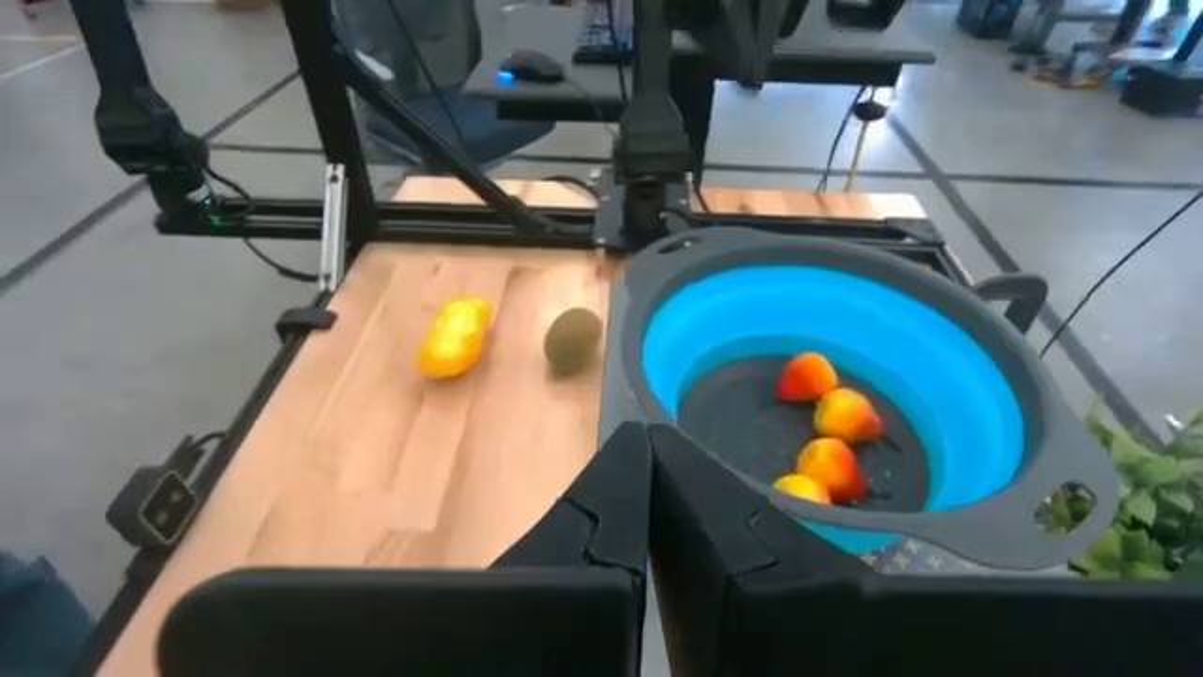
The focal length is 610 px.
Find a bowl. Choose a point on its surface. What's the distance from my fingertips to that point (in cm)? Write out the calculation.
Where the fingertips would meet: at (655, 444), depth ≈ 10.9 cm
Bowl: at (752, 307), depth ≈ 36.9 cm
Forward = object depth - fingertip depth = 36.9 - 10.9 = 26.0 cm
Right of the fingertips ≈ 8.4 cm
Down from the fingertips ≈ -3.9 cm
Straight-line distance = √(forward² + right² + down²) = √(26.0² + 8.4² + (-3.9)²) = 27.6 cm
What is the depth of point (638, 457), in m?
0.09
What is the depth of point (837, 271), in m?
0.36
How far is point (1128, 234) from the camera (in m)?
2.45
